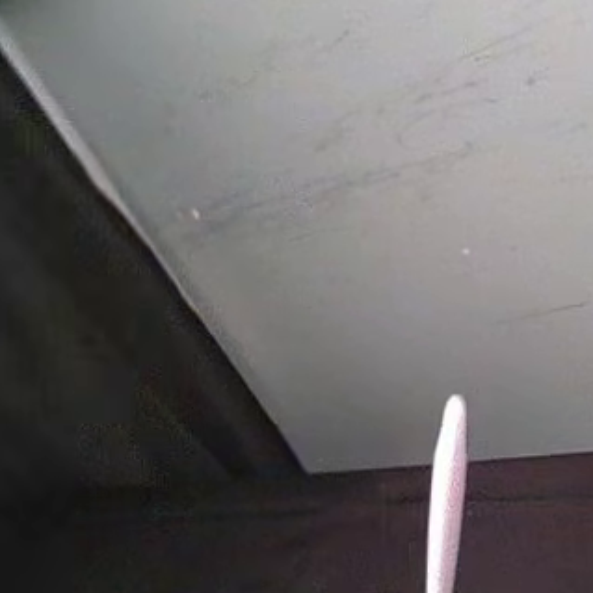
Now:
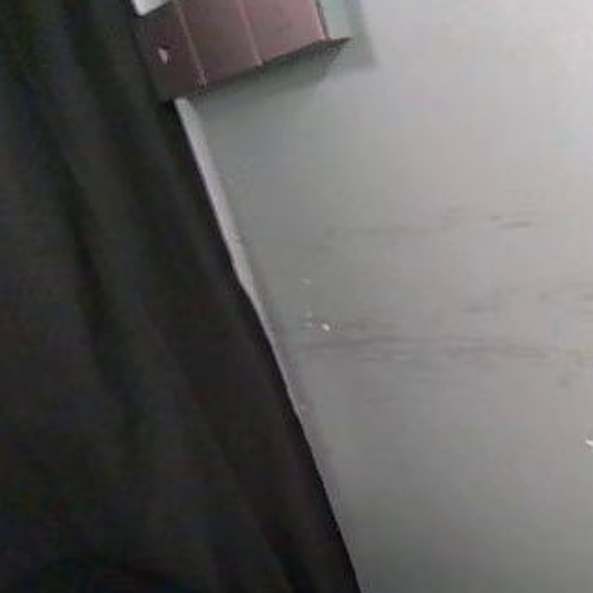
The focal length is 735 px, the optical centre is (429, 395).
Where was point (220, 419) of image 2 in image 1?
[119, 333]
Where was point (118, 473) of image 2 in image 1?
[30, 406]
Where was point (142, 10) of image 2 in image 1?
out of view
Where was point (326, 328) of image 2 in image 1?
[195, 214]
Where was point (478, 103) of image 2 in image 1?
out of view
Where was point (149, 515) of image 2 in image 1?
[75, 443]
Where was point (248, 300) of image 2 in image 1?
[112, 206]
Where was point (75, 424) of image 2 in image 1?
out of view
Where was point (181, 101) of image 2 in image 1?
out of view
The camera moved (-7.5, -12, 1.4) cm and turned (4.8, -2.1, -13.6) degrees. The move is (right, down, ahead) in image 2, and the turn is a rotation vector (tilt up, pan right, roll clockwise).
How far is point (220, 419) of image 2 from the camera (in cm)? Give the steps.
Match in image 1: (119, 333)
Lens distortion: small
Corrected for the turn = (119, 333) rotated by (-4.8, 2.1, 13.6) degrees = (168, 328)
Parallax in y = 328 - 419 = -91 px
Pixels from centre = 328 - 395 = -67 px
Depth = (focal length * move down - pixels from centre * move ahead) / parallax = (735 * (-12) - (-67) * 1.4) / (-91) = (-8820 - (-93.8)) / (-91) = -8726.2 / (-91) = 95.9 cm
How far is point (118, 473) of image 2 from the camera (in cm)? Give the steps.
Match in image 1: (30, 406)
Lens distortion: small
Corrected for the turn = (30, 406) rotated by (-4.8, 2.1, 13.6) degrees = (65, 377)
Parallax in y = 377 - 473 = -96 px
Pixels from centre = 377 - 395 = -18 px
Depth = (focal length * move down - pixels from centre * move ahead) / parallax = (735 * (-12) - (-18) * 1.4) / (-96) = (-8820 - (-25.2)) / (-96) = -8794.8 / (-96) = 91.6 cm
